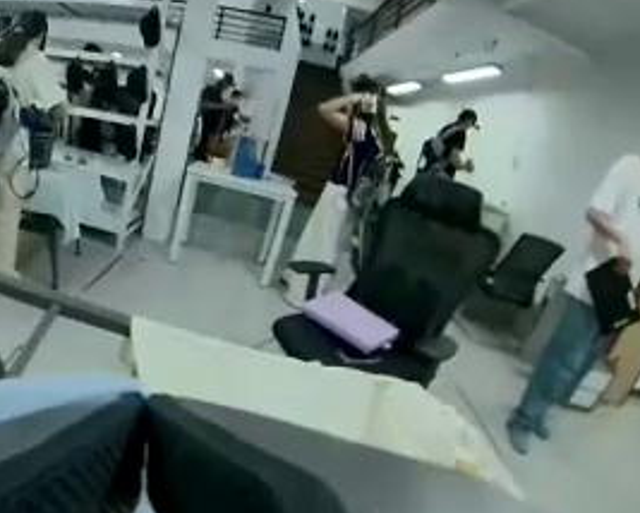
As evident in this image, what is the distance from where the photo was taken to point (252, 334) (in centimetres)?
212.1

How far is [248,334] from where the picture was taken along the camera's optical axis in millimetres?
2097

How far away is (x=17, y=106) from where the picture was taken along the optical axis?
1038mm

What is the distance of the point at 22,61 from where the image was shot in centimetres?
103.9

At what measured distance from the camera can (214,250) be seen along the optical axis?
10.294ft

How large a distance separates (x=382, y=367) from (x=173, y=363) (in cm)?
113.2

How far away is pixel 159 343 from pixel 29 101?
149.9 centimetres

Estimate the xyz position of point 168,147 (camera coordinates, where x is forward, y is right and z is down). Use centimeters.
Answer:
(273.2, -120.3, -91.8)

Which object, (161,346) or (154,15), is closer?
(161,346)

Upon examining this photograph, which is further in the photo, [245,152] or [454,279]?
[245,152]

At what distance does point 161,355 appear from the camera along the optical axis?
1.133 feet

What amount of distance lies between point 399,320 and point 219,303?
47.18 inches

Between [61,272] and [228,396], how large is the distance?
2102 mm

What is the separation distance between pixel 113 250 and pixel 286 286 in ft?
4.54

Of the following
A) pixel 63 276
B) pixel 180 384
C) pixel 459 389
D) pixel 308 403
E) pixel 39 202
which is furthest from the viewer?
pixel 459 389

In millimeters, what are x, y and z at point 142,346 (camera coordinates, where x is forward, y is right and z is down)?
(339, -175, 99)

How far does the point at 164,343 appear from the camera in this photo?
14.25 inches

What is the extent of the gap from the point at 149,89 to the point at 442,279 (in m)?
2.09

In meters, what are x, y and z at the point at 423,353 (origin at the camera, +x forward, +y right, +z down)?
(1.475, 0.403, 0.365)

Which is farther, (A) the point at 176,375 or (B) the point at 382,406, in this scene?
(B) the point at 382,406

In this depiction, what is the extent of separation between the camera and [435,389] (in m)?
2.31

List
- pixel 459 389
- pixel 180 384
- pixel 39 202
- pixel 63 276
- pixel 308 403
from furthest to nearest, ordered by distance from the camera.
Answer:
pixel 459 389
pixel 63 276
pixel 39 202
pixel 308 403
pixel 180 384

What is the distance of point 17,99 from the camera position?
3.379ft
